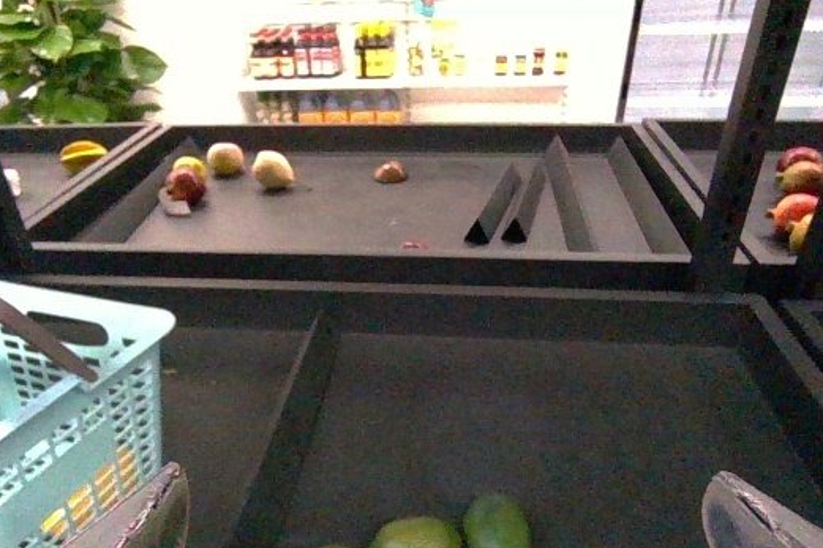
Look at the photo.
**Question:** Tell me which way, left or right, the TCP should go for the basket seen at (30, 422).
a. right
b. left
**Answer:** b. left

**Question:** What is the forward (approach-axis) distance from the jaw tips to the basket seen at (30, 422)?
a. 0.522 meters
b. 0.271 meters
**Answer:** b. 0.271 meters

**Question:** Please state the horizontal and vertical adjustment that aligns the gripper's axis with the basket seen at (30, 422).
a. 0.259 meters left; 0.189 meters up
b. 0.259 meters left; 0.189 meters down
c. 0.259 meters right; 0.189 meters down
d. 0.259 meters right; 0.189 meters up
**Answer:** b. 0.259 meters left; 0.189 meters down

